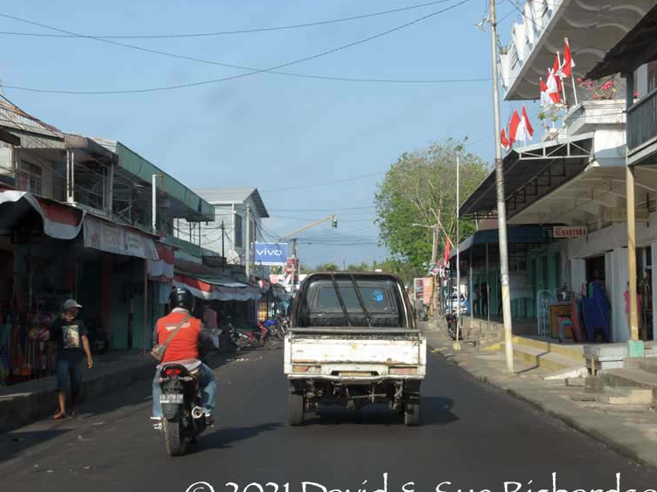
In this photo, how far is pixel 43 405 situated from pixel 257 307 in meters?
49.3

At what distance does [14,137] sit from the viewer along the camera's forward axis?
21.8 metres

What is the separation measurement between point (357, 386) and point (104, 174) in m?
17.9

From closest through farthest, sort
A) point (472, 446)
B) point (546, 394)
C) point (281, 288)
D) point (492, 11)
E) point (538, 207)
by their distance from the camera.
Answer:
point (472, 446)
point (546, 394)
point (492, 11)
point (538, 207)
point (281, 288)

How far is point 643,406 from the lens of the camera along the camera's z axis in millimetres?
13393

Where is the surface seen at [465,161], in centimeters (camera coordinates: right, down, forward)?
(1048, -648, 6565)

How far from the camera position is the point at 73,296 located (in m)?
17.9

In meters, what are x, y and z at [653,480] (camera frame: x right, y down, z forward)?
(3.10, 2.24, 8.25)

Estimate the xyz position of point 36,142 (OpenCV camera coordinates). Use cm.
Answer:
(-853, -301, 2463)

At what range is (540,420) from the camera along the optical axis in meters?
12.8

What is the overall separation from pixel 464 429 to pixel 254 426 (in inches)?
115

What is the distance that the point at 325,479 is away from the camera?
8017mm

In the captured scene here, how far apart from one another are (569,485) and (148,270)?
1542 centimetres

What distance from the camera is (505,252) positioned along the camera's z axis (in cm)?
2101

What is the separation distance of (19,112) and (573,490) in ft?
72.8

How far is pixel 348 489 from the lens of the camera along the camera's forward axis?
7.56 meters

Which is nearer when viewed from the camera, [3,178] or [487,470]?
[487,470]

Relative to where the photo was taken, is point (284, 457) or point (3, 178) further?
point (3, 178)

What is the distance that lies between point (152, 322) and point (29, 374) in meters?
13.6

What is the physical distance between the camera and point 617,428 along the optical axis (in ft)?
36.6

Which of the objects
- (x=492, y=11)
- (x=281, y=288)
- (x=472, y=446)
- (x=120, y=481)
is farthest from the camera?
(x=281, y=288)

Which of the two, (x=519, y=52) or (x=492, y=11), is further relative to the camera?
(x=519, y=52)

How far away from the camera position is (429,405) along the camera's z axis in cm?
1499
